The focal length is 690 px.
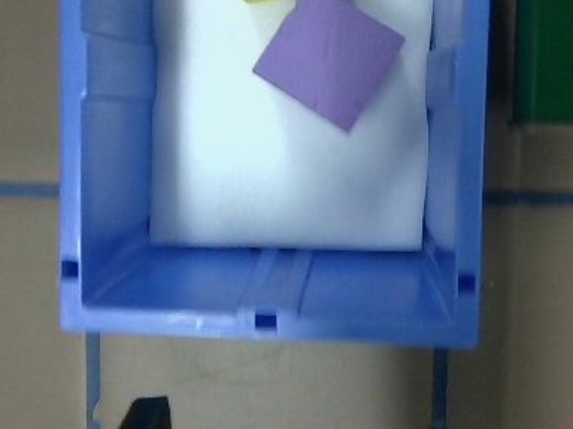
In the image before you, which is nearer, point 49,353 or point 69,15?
point 69,15

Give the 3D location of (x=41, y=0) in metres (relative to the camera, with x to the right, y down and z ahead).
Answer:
(-0.163, -0.143, 0.461)

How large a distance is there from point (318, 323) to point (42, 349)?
0.832 feet

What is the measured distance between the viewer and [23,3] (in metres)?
0.462

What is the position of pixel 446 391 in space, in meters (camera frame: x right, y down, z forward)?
(0.109, 0.120, 0.474)

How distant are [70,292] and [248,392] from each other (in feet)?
0.616

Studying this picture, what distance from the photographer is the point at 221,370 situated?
19.19 inches

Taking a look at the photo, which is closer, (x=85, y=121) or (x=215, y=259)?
(x=85, y=121)

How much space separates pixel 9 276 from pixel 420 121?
0.299 m

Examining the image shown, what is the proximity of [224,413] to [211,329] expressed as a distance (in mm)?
180

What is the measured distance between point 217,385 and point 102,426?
0.087 metres

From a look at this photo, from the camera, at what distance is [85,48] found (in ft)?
1.082

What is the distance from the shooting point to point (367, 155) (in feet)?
1.381

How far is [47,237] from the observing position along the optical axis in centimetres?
48.5

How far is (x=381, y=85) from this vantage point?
0.413m

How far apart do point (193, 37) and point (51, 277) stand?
0.196 meters

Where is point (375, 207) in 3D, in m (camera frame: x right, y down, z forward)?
(0.055, -0.004, 0.425)

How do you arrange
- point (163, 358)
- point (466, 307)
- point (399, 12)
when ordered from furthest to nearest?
point (163, 358) > point (399, 12) > point (466, 307)

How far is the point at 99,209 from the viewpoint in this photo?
0.359 m

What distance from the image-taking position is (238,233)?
435mm

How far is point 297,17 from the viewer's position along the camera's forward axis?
0.368 metres

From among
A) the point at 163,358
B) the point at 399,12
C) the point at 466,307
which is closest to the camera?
the point at 466,307
